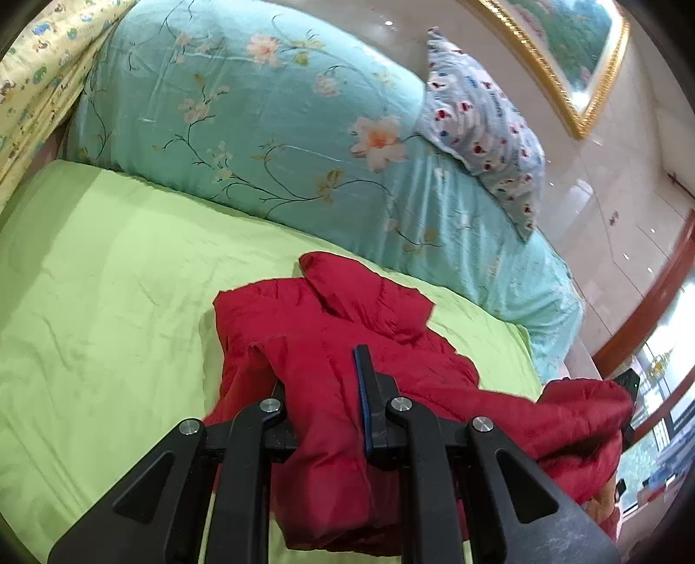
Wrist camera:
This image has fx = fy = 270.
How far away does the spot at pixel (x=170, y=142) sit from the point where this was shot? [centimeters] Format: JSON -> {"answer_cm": 31.9}
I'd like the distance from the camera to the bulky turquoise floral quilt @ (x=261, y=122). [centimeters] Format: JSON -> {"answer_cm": 33.3}
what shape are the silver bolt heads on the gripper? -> round
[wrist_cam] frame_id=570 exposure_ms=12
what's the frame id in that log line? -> 570
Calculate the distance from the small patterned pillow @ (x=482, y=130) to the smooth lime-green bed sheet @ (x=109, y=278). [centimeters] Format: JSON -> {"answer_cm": 65.3}
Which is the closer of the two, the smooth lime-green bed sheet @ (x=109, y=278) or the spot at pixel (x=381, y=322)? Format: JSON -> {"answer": "smooth lime-green bed sheet @ (x=109, y=278)"}
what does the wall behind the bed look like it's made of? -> It looks like glossy light-coloured tile.
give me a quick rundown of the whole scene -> A black gripper is holding a red garment over a bed with a light green sheet. Behind it there's a turquoise floral quilt with a small patterned pillow on top, and a gold-framed picture on the wall. A bright window or doorway with a brown frame is off to the right.
